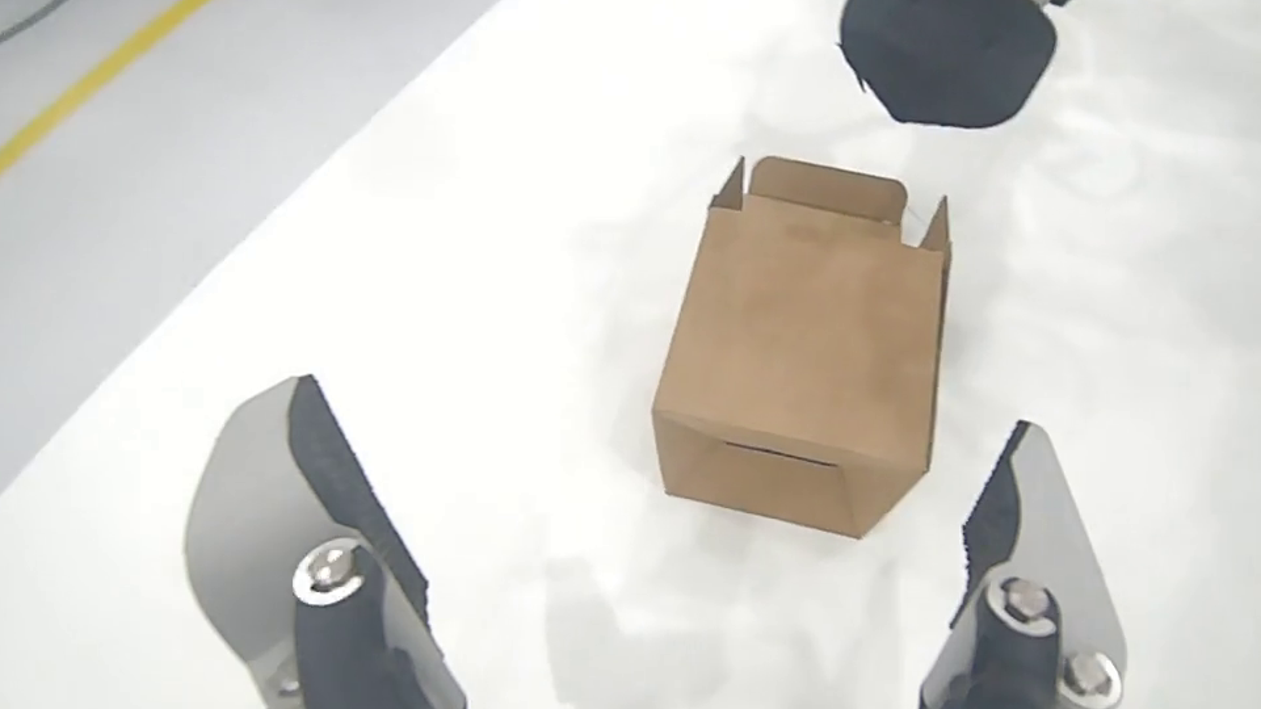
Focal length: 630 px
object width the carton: 8.1 cm
